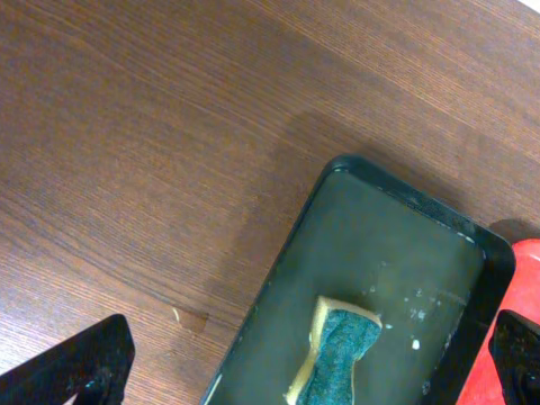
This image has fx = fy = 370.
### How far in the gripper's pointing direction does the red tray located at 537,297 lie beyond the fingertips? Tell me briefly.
Roughly 208 millimetres ahead of the tips.

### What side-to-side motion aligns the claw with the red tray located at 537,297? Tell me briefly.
Best guess: 218 millimetres right.

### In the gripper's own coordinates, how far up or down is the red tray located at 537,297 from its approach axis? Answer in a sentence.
Move the gripper 167 millimetres down.

